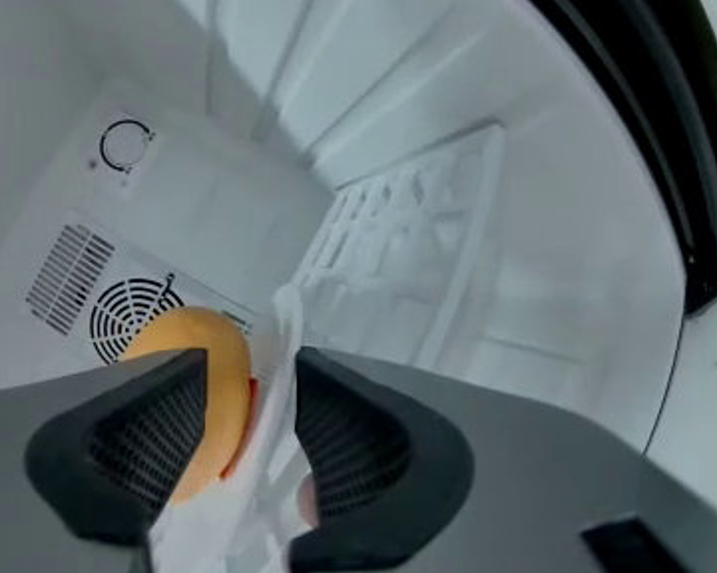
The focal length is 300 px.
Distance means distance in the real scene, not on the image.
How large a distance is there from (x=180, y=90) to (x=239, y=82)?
0.207 ft

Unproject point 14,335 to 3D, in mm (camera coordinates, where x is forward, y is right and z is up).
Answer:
(143, -257, -63)

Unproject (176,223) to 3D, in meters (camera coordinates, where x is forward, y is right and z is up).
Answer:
(0.195, -0.136, 0.043)

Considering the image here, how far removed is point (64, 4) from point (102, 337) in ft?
0.755

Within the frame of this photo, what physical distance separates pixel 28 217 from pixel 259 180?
0.641ft

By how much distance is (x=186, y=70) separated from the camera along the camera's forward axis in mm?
124

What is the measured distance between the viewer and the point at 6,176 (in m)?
0.098

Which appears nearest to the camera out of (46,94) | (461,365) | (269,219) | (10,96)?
(10,96)

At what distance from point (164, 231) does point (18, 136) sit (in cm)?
12.7

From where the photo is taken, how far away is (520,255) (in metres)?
0.220

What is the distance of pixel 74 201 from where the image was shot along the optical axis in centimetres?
15.3

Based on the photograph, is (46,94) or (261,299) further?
(261,299)

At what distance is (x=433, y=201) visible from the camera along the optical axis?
0.432 ft

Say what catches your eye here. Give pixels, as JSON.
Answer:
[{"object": "bun", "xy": [182, 331]}]

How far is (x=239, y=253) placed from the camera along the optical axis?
0.728 ft

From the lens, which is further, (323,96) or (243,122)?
(243,122)

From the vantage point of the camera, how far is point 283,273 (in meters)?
0.241

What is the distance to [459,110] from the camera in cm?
11.1
